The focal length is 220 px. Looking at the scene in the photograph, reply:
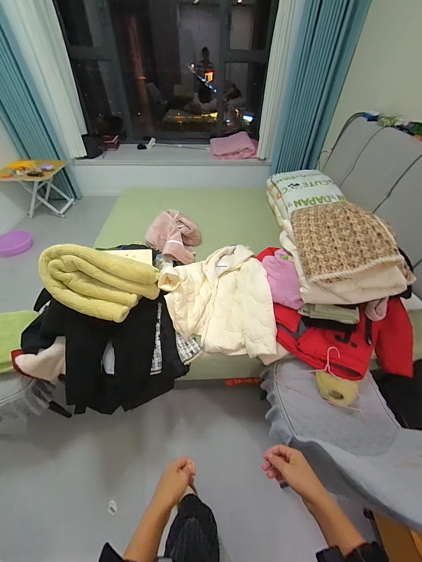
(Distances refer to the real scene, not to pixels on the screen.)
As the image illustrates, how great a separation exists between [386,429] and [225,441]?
817mm

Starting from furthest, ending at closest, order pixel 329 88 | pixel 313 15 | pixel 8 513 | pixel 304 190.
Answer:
pixel 329 88, pixel 313 15, pixel 304 190, pixel 8 513

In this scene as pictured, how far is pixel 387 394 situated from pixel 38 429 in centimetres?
178.5

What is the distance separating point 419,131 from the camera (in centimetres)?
126.8

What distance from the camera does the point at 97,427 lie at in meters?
1.185

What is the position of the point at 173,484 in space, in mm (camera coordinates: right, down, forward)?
(-68, 372, 409)

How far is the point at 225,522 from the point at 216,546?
528 mm

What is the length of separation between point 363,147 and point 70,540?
8.751 ft

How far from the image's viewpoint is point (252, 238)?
1.665m

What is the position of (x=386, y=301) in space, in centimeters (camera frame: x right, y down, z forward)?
(77.0, 8.8, 98.2)

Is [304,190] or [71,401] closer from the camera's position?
[71,401]

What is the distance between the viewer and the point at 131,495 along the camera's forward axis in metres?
1.039

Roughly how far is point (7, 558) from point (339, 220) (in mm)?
1841

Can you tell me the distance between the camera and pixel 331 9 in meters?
1.684

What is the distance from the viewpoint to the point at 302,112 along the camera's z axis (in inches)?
84.24

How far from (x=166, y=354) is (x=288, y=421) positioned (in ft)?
1.778

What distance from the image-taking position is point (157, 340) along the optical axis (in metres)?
0.950

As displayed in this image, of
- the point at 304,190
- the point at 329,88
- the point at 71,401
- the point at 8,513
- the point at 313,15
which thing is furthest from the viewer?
the point at 329,88

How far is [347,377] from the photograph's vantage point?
2.901ft

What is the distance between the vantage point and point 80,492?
1.018m

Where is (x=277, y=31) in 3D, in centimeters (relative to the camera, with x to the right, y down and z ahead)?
(57.8, -218.0, 195.6)

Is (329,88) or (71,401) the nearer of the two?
(71,401)

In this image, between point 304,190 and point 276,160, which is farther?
point 276,160
